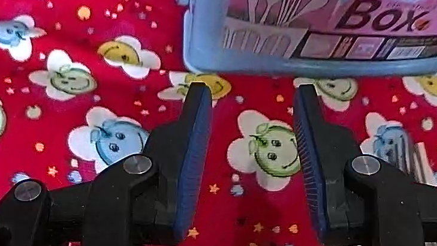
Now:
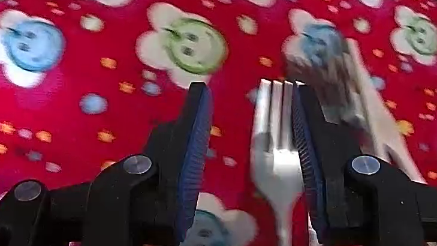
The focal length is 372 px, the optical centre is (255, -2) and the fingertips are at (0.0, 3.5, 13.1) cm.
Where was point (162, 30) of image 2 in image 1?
[248, 136]
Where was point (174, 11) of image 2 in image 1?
[259, 118]
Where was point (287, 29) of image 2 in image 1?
[362, 133]
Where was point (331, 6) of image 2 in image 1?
[401, 107]
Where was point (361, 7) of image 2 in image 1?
[427, 106]
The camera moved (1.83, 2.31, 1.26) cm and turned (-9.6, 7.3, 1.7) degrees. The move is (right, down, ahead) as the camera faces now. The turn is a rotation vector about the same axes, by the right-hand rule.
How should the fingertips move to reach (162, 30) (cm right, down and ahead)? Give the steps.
Same point in image 1: (248, 136)
Lens distortion: small
Corrected for the turn = (248, 136) rotated by (9.6, -7.3, -1.7) degrees = (205, 70)
Disparity in x = 205 - 162 = 43 px
Pixels from centre = 205 - 255 = -50 px
Depth = (focal length * move right - pixels from centre * move ahead) / disparity = (372 * 1.83 - (-50) * 1.26) / 43 = (680.76 - (-63)) / 43 = 743.76 / 43 = 17.3 cm
Right of the camera = (x - centre x) * depth / focal length = (162 - 255) * 17.3 / 372 = -4.3 cm
Down from the camera = (y - centre y) * depth / focal length = (30 - (-2)) * 17.3 / 372 = 1.5 cm
Offset = (right, down, depth) - fingertips = (-4.3, 1.5, 17.3) - (0.0, 3.5, 13.1) = (-4.3, -2.0, 4.2) cm
Between the fingers? no
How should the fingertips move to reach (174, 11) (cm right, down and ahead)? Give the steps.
Same point in image 1: (259, 118)
Lens distortion: too large to triangulate
Depth ~ 17.2 cm
Right of the camera = (x - centre x) * depth / focal length = (174 - 255) * 17.2 / 372 = -3.7 cm
Down from the camera = (y - centre y) * depth / focal length = (11 - (-2)) * 17.2 / 372 = 0.6 cm
Offset = (right, down, depth) - fingertips = (-3.7, 0.6, 17.2) - (0.0, 3.5, 13.1) = (-3.7, -2.9, 4.1) cm
Between the fingers? no
